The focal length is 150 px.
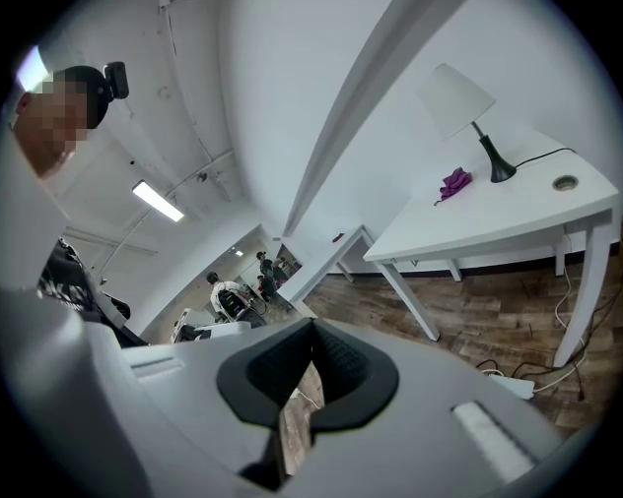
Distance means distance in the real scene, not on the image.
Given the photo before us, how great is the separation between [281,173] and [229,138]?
139.4 cm

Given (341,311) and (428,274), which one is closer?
(428,274)

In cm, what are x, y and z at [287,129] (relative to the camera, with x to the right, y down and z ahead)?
(-20.0, -97.5, 100.7)

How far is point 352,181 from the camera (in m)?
1.134

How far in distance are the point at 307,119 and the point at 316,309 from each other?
8.108ft

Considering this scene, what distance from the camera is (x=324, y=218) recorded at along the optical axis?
185.9 cm

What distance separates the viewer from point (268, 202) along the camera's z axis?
2570 mm

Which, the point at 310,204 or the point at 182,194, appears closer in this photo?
the point at 310,204

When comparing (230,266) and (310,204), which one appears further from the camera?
(230,266)

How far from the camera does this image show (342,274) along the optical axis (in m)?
2.813

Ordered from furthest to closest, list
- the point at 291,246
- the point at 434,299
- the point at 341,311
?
the point at 291,246 > the point at 341,311 > the point at 434,299

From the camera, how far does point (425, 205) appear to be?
1.850 ft

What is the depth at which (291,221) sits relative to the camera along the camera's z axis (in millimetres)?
2676

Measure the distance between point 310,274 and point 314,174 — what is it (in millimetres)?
984

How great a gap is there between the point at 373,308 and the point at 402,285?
921mm

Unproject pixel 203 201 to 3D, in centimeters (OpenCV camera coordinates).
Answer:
(-242.5, -106.6, 283.2)

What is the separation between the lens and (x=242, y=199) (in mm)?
3546

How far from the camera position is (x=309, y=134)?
2.955ft

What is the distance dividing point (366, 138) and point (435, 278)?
1227mm

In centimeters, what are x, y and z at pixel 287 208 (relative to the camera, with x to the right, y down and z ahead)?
(-35.3, -59.8, 210.9)

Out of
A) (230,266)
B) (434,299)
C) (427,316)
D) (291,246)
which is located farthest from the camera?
(230,266)

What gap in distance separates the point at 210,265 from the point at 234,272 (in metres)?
1.142

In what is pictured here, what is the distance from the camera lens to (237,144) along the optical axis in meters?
1.863
